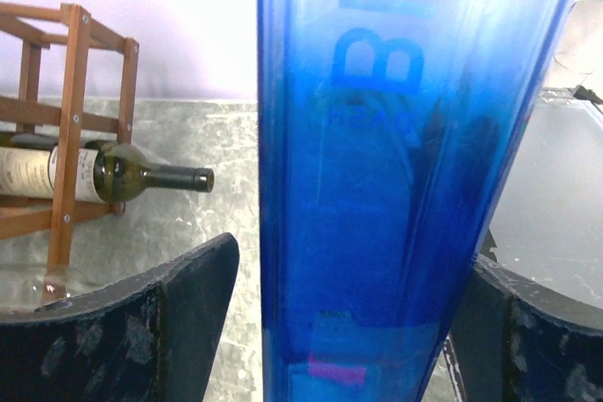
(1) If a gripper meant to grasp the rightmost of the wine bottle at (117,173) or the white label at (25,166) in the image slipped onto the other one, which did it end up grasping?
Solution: the white label
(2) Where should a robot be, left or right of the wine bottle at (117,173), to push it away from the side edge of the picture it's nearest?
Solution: left
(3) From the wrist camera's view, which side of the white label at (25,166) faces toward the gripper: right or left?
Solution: right
